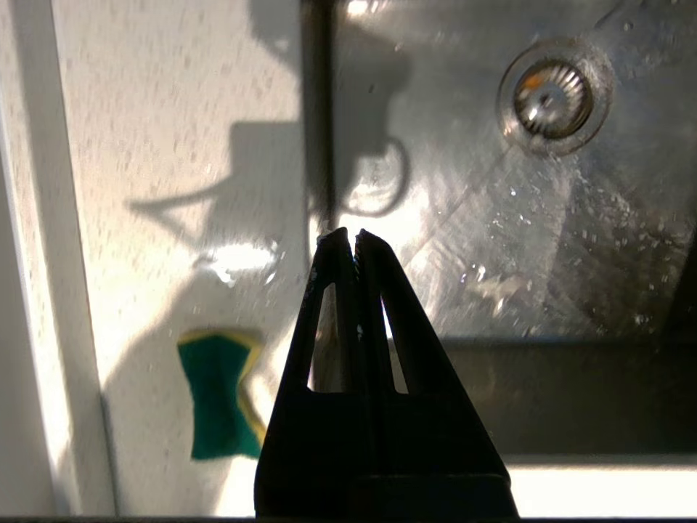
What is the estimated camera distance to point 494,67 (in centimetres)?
52.2

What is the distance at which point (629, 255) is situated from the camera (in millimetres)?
562

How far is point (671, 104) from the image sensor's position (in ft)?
1.76

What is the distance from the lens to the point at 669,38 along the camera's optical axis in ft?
1.72

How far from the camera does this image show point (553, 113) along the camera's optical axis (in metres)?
0.53

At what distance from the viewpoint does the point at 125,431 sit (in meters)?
0.32

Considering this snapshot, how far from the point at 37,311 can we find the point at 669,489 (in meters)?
0.45

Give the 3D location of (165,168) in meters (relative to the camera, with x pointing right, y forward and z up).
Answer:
(-0.117, 0.295, 0.059)

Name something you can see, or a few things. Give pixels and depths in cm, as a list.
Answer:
- drain strainer [552,99]: 53.1 cm
- green-and-yellow sponge [216,396]: 31.6 cm

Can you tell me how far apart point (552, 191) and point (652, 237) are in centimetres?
12.7

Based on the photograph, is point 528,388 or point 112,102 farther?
point 528,388

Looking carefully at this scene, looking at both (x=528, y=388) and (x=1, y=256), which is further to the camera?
(x=528, y=388)

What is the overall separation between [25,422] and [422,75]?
0.47m

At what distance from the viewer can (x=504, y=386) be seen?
0.47 meters

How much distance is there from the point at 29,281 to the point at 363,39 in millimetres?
407

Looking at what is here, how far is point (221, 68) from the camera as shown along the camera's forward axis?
0.948ft

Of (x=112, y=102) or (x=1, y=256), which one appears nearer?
(x=1, y=256)

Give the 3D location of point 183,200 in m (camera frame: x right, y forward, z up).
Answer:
(-0.107, 0.300, 0.039)
